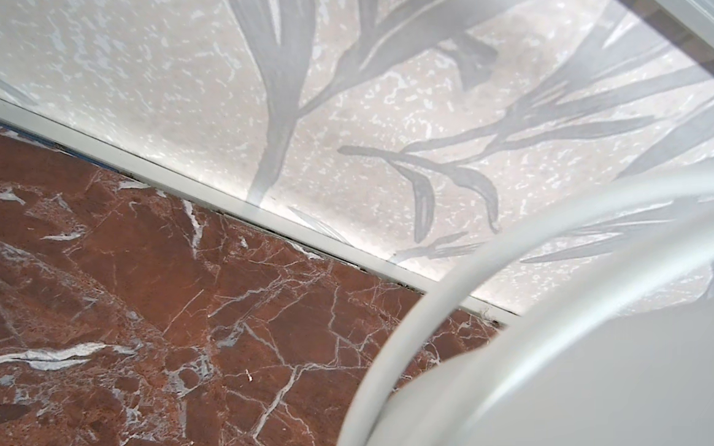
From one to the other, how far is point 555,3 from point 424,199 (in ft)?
0.710

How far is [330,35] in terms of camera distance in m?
0.339

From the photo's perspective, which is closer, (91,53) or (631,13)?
(631,13)

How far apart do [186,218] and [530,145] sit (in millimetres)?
359

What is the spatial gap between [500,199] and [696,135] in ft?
0.533

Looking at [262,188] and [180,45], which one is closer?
[180,45]

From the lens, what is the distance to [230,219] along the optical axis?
0.479 metres

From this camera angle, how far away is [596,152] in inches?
15.45

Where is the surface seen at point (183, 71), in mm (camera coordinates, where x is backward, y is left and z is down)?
(-385, 159, -126)

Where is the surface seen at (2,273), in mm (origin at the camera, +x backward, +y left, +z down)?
(-357, 324, 44)

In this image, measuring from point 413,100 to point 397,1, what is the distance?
0.081m

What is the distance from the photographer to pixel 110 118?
0.445 meters

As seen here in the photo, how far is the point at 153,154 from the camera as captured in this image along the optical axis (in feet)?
1.570

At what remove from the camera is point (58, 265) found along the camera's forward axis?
0.380 meters

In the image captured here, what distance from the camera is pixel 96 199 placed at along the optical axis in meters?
0.423

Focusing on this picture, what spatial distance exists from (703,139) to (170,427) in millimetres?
520

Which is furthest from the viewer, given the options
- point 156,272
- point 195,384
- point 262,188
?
point 262,188

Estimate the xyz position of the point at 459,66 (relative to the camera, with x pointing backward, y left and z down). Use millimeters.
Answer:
(-345, -79, -112)

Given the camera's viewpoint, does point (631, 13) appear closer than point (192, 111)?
Yes

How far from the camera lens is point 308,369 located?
44.5cm

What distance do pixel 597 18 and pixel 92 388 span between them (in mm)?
483

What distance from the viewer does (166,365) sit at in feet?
1.260

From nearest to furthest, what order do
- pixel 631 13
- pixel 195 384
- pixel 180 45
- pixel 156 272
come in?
pixel 631 13, pixel 180 45, pixel 195 384, pixel 156 272
